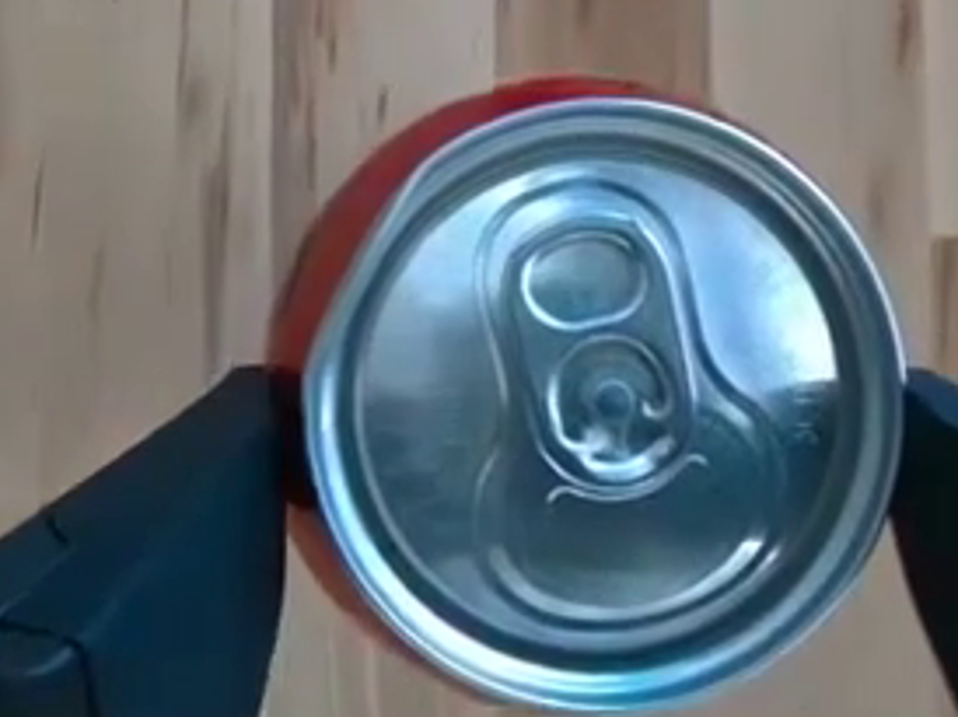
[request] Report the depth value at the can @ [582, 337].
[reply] 0.098 m
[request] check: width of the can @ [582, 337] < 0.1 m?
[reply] yep
